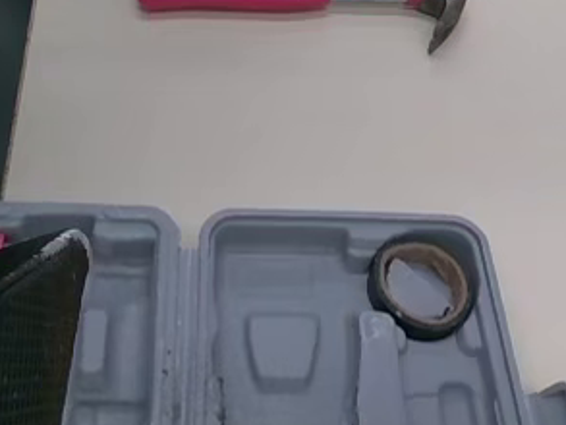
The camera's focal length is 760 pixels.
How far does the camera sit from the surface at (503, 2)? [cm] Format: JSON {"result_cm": 42.9}
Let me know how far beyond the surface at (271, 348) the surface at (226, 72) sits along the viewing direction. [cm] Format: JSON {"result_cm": 9.1}
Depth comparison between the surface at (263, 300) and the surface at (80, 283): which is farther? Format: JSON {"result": "surface at (263, 300)"}
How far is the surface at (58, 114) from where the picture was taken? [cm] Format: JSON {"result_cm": 35.6}
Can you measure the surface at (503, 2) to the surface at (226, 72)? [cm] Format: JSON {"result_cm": 16.9}
